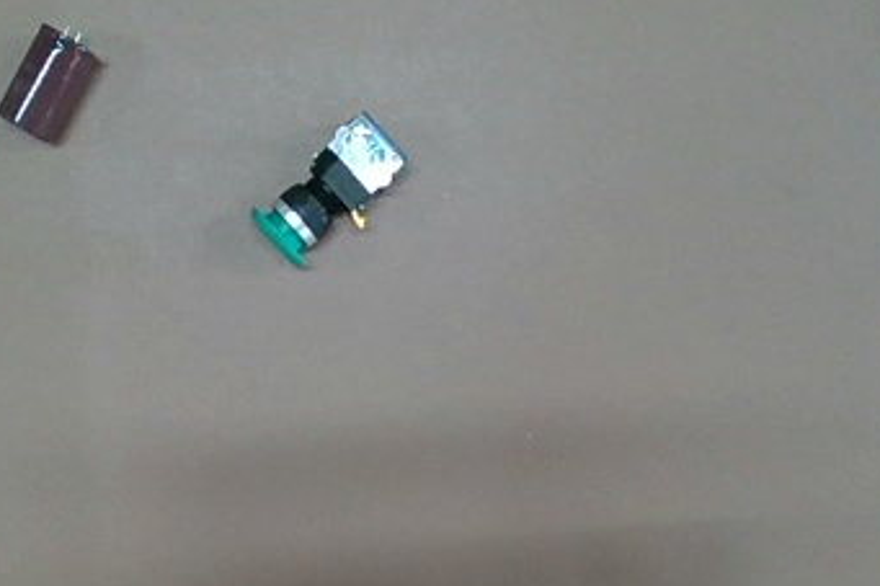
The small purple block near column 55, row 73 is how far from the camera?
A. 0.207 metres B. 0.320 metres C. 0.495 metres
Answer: C. 0.495 metres
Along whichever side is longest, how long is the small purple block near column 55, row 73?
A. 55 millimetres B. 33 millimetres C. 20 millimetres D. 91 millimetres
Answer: A. 55 millimetres
